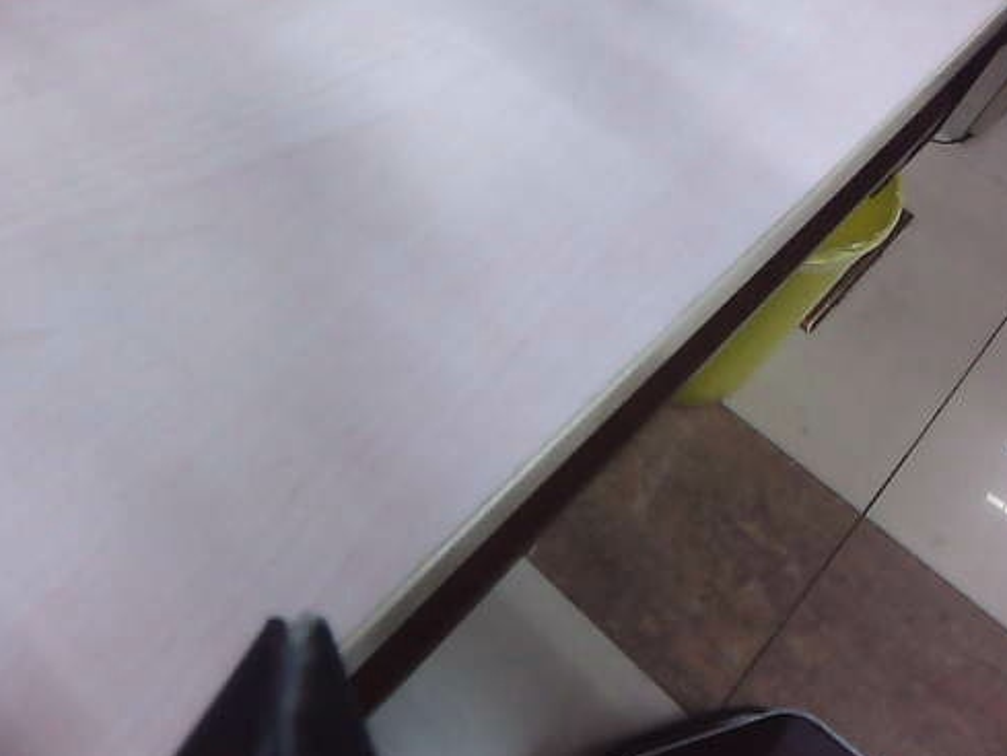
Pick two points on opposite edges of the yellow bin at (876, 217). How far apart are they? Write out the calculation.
Actual size ≈ 28.7 cm
Edge pixels: (693, 403), (901, 191)
Size in the image = √((901 - 693)² + (403 - 191)²) = 297 px
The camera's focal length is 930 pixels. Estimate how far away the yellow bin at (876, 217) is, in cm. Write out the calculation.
Distance from the camera = focal length · actual size / size in the image = 930 · 28.7 / 297 = 89.9 cm
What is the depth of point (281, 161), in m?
0.209
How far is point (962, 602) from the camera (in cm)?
88.3
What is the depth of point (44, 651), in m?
0.144
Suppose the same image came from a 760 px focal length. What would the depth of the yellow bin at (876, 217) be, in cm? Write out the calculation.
Distance from the camera = focal length · actual size / size in the image = 760 · 28.7 / 297 = 73.4 cm
